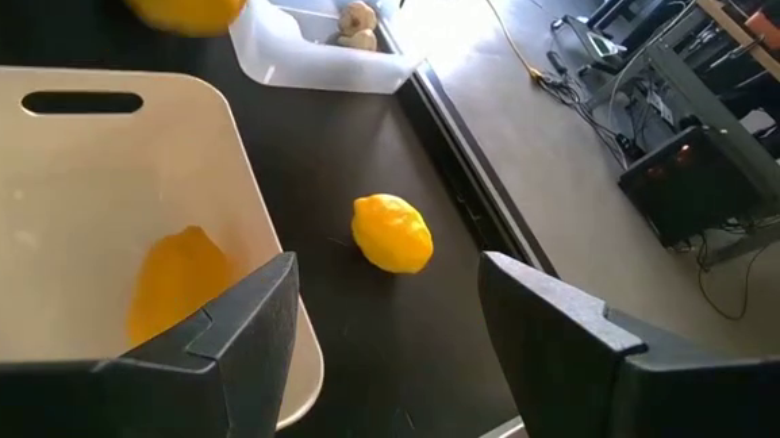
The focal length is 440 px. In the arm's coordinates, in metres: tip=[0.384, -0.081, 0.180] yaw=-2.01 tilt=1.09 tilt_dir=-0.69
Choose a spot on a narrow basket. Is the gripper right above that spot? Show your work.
Narrow basket: pixel (319, 52)
Where the gripper would land: (231, 417)
Offset right in the image ≈ 0.014 m
Offset up in the image ≈ 0.280 m
Image right, in the arm's axes = (cos(yaw), sin(yaw)) = (cos(-2.01), sin(-2.01)) = (-0.425, -0.905)
Image up, in the arm's axes = (-sin(yaw), cos(yaw)) = (0.905, -0.425)
Move = offset right × image right + offset up × image up = 0.014 × (-0.425, -0.905) + 0.280 × (0.905, -0.425) = (0.247, -0.132) m
Target = tip + move = (0.384, -0.081) + (0.247, -0.132) = (0.631, -0.213) m
Length of the move = √(0.247² + (-0.132)²) = 0.280 m
Lined up (within 0.02 m)? 0.280 ≥ 0.02, so no
